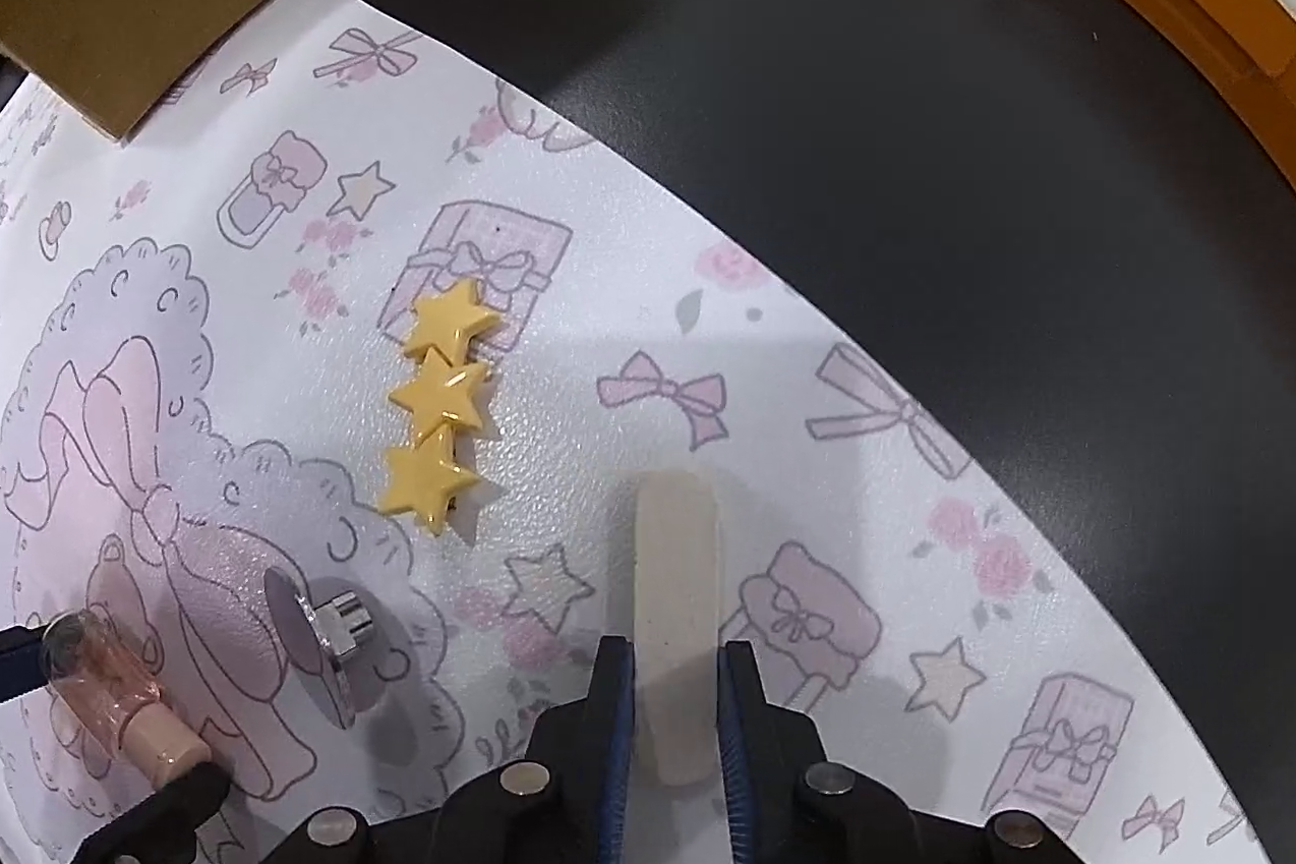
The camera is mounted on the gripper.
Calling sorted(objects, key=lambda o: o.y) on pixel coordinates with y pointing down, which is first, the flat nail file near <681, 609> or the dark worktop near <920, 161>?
The dark worktop
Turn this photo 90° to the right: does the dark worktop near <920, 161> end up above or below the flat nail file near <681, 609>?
Below
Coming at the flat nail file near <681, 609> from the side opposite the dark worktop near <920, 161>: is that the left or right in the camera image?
Left
